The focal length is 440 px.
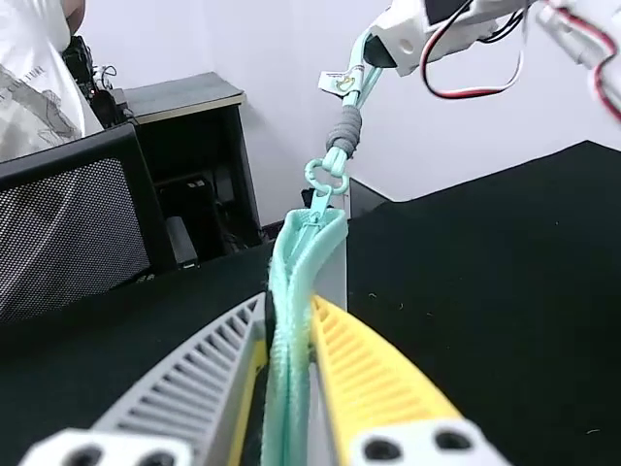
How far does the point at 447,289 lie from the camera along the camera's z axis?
46.0cm

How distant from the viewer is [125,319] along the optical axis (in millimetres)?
479

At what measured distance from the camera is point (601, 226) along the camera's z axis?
0.522 metres

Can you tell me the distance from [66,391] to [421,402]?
41.1 cm

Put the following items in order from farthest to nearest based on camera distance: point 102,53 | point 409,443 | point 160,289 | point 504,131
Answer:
point 102,53, point 504,131, point 160,289, point 409,443

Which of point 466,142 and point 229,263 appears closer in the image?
point 229,263

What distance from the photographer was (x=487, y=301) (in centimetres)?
43.8

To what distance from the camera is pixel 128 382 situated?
1.317 ft

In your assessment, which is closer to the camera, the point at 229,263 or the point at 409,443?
the point at 409,443

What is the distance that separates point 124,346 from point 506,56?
38.86 inches

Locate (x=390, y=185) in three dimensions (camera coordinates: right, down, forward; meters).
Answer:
(0.318, -0.146, 1.552)

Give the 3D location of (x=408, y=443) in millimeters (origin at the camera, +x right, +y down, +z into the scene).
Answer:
(17, 35, 71)

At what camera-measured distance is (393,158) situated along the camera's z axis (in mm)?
1481

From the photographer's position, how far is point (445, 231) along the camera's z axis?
1.812ft

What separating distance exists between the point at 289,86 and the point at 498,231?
1362mm

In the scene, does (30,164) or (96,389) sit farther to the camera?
(30,164)

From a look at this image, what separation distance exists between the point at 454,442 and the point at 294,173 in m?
1.899

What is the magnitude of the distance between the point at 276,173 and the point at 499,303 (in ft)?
5.151

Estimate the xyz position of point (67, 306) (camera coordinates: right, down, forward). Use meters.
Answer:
(-0.270, 0.091, 0.514)

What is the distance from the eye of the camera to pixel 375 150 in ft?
5.119

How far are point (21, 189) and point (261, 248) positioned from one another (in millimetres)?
307

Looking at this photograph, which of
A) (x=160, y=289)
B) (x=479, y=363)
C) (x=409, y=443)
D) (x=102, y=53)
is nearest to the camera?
(x=409, y=443)

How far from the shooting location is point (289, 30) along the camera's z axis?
163.9 centimetres
